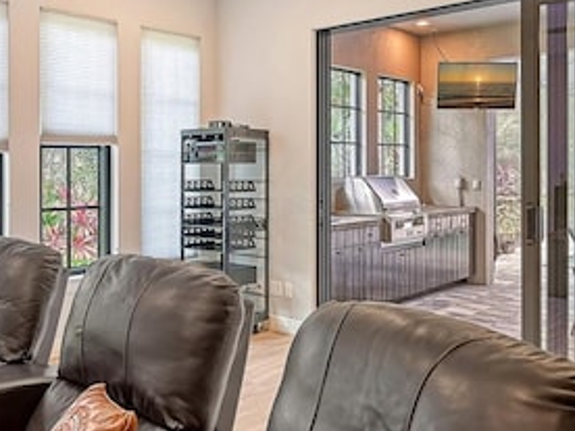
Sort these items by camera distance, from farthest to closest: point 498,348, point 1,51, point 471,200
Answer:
point 471,200 → point 1,51 → point 498,348

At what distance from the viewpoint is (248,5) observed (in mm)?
5279

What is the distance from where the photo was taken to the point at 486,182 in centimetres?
780

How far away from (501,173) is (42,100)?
20.7 ft

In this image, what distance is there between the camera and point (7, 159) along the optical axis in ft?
13.2

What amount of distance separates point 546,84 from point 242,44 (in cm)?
243

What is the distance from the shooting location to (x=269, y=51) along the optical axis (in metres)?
5.19

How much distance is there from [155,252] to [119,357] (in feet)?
10.7

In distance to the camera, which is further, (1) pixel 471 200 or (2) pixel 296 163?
(1) pixel 471 200

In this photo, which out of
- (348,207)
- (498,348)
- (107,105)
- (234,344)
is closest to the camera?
(498,348)

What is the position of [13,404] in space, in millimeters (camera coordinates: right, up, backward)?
(-860, -593, -2018)

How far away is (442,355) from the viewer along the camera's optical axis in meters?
1.24

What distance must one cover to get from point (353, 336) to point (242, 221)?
390 cm

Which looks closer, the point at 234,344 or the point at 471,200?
the point at 234,344

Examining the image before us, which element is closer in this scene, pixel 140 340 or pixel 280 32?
pixel 140 340

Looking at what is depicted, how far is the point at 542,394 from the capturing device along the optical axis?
1.11 m

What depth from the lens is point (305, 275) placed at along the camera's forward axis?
516 centimetres

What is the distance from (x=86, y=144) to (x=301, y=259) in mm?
1852

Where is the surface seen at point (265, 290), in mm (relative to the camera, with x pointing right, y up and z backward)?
(-195, -595, -5373)

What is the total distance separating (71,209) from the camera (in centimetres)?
458

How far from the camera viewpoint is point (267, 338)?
5.14 meters

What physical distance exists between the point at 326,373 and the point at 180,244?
13.1 ft

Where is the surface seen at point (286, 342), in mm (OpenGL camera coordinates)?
(-28, -940, -5037)
